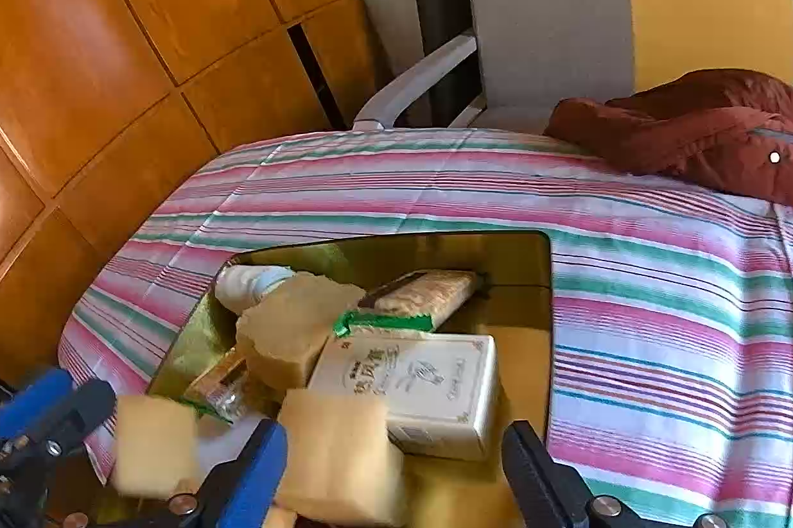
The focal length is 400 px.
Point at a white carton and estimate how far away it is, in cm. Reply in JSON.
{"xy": [435, 382], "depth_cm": 19.0}
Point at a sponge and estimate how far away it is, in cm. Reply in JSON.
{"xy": [282, 333], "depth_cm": 23.5}
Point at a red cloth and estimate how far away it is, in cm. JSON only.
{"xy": [692, 127], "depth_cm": 23.9}
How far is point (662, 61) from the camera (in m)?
0.535
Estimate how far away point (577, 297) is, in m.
0.250
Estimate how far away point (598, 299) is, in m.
0.243
